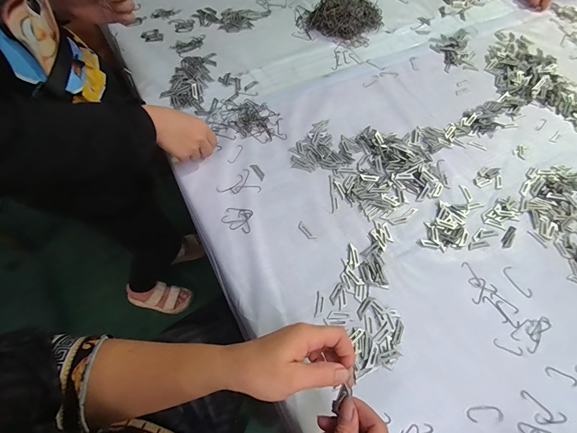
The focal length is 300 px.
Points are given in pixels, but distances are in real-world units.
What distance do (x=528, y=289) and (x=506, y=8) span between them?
0.754 meters

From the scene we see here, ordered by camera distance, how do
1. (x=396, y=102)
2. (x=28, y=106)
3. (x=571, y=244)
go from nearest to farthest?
1. (x=28, y=106)
2. (x=571, y=244)
3. (x=396, y=102)

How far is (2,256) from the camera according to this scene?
1047 millimetres

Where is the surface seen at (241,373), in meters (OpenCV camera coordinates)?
(-0.042, 0.140, 0.269)

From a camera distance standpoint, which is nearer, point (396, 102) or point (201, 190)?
point (201, 190)

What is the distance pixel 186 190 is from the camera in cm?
48.9

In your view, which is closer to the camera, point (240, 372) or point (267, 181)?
point (240, 372)

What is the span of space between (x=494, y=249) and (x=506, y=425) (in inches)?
9.41

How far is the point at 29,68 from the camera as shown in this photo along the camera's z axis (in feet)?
1.226

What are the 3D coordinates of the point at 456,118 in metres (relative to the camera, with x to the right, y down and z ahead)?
(0.338, -0.198, 0.618)

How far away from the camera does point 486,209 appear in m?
0.521

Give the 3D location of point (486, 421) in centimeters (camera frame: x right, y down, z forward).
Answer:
(24.3, 25.2, 38.1)

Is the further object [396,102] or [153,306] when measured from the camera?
[153,306]

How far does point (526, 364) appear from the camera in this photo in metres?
0.418

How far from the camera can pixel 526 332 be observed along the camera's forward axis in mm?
437

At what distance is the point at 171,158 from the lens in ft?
1.666

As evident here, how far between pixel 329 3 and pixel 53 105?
1.894 ft

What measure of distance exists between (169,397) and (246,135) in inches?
16.36

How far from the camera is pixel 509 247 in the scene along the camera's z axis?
494 millimetres

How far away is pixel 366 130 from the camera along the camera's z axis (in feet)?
1.846

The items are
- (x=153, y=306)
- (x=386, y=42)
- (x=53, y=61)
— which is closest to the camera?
(x=53, y=61)

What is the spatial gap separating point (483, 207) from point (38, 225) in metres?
1.339

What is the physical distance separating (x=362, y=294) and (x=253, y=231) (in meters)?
0.185
